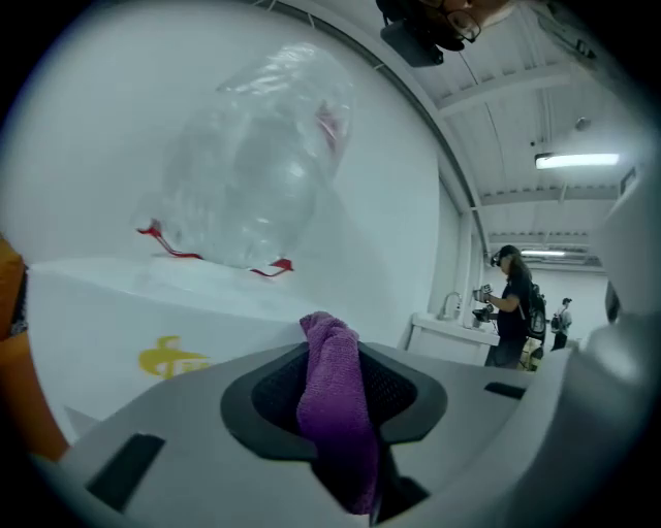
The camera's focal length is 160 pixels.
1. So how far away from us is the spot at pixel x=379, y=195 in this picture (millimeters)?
730 mm
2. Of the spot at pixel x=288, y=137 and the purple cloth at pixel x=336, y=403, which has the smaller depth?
the purple cloth at pixel x=336, y=403
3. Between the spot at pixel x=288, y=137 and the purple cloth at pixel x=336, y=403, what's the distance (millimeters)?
229 mm
